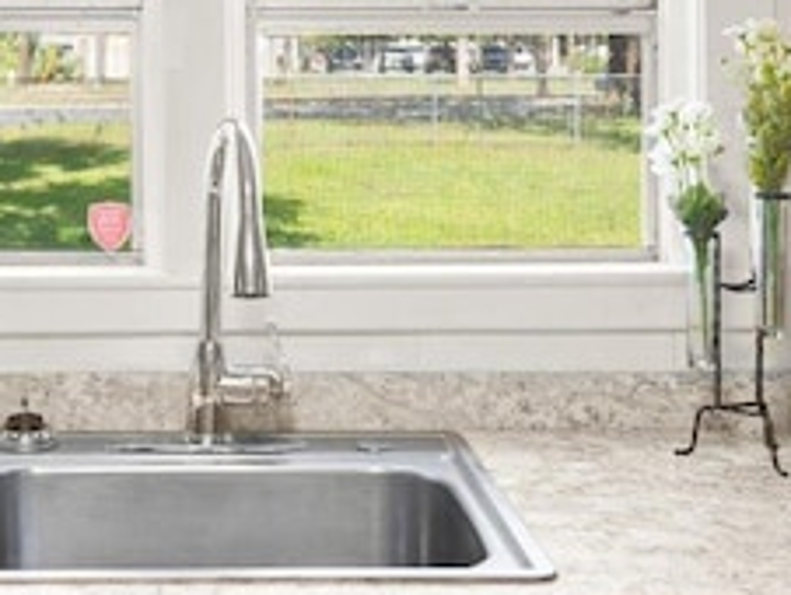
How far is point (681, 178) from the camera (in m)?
2.258
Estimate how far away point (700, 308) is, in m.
2.293
